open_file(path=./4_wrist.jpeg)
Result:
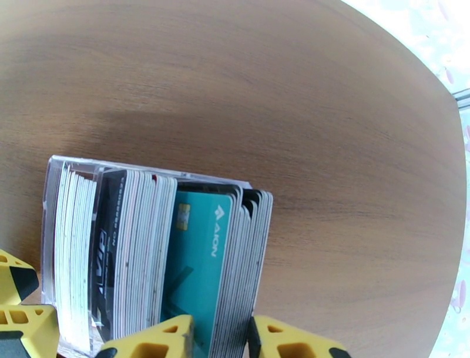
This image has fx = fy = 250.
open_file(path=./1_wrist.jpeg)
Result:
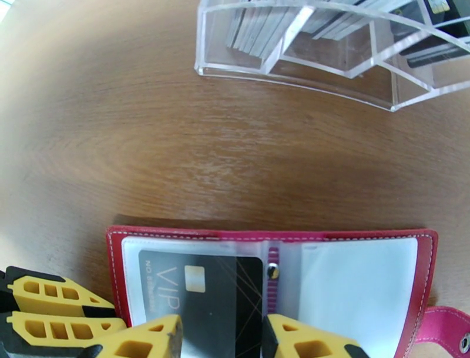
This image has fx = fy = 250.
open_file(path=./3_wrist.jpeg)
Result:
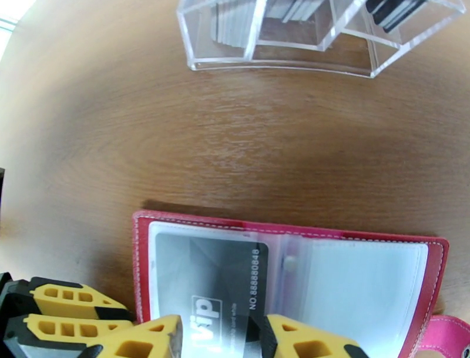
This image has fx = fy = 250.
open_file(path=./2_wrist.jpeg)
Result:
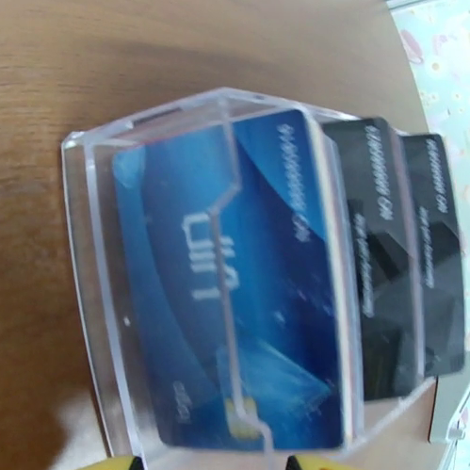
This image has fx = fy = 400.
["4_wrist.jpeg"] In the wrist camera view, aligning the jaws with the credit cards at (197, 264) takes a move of 15 millimeters left and 20 millimeters up.
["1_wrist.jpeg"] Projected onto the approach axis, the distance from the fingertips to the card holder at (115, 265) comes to 25 millimeters.
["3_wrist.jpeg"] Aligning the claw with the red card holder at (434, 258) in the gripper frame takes 95 millimeters right and 20 millimeters up.
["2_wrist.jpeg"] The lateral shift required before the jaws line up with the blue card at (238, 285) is 2 millimeters right.
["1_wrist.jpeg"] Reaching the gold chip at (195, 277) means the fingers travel 17 millimeters left, 9 millimeters up and 14 millimeters forward.
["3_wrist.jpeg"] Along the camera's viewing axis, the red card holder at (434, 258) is 82 millimeters out.
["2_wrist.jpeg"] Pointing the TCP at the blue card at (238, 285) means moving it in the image up.
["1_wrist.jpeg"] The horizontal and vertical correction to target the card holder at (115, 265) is 61 millimeters left and 2 millimeters up.
